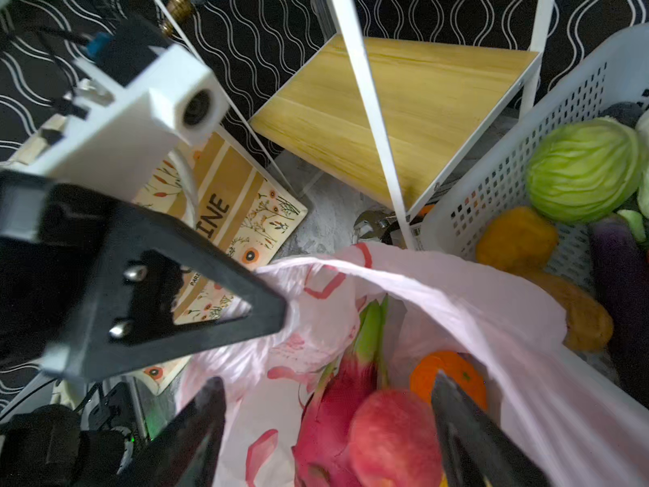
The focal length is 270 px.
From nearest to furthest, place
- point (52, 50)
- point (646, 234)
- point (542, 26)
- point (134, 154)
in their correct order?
point (134, 154) → point (542, 26) → point (646, 234) → point (52, 50)

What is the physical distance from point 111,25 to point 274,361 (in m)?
0.520

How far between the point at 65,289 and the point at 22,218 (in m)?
0.031

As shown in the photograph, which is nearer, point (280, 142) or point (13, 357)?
point (13, 357)

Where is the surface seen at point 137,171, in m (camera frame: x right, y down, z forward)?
(-0.096, -0.035, 0.140)

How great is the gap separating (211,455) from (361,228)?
0.363 metres

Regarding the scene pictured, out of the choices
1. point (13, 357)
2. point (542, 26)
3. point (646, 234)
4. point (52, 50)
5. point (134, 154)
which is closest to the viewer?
point (13, 357)

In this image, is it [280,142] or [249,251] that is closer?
[280,142]

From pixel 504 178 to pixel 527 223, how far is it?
53 mm

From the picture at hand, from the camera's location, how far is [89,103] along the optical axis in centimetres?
11.8

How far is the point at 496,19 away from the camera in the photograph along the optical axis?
386 millimetres

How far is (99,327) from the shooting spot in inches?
4.19

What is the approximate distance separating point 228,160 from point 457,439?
0.381 metres

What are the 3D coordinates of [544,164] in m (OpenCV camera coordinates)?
(0.218, -0.074, 0.264)

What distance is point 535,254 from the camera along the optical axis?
0.891 feet

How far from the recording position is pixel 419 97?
0.915 feet

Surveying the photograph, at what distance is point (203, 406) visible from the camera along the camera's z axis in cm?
8.0

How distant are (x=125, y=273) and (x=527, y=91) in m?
0.373

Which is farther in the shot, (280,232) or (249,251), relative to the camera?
(280,232)

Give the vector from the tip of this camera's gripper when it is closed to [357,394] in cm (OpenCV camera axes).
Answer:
(3.1, 8.5, 16.5)

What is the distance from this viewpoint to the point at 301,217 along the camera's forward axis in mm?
475

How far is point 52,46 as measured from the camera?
0.371m

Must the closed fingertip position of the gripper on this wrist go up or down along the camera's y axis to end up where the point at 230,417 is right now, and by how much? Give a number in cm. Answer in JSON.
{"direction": "down", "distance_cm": 2.8}

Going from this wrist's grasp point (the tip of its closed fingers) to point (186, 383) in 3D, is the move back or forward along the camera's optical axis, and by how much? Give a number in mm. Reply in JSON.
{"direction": "forward", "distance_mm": 25}

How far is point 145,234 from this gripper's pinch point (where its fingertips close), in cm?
9.1

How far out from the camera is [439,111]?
0.845ft

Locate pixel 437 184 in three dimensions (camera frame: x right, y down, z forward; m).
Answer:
(0.097, -0.048, 0.229)
